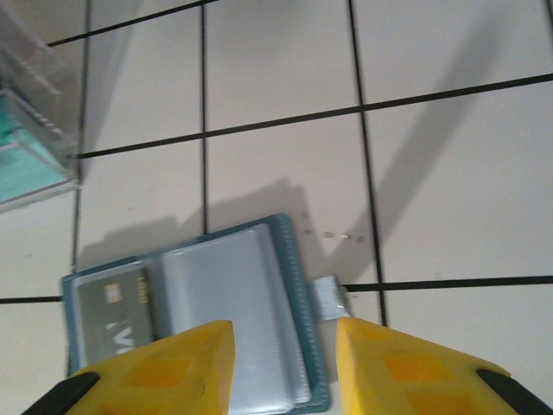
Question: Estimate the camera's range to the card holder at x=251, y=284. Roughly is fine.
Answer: The distance from the camera to the card holder at x=251, y=284 is 19 cm.

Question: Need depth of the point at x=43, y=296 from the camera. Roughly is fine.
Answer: The distance from the camera to the point at x=43, y=296 comes out to 23 cm.

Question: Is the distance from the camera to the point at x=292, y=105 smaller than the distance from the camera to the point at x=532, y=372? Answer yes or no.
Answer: no

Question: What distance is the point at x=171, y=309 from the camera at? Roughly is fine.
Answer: The point at x=171, y=309 has a depth from the camera of 20 cm.

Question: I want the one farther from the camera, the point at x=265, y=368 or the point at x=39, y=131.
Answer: Checking the point at x=265, y=368 against the point at x=39, y=131, the farther from the camera turns out to be the point at x=39, y=131.

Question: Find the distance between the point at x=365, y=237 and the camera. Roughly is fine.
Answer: In this image, the depth of the point at x=365, y=237 is roughly 18 cm.

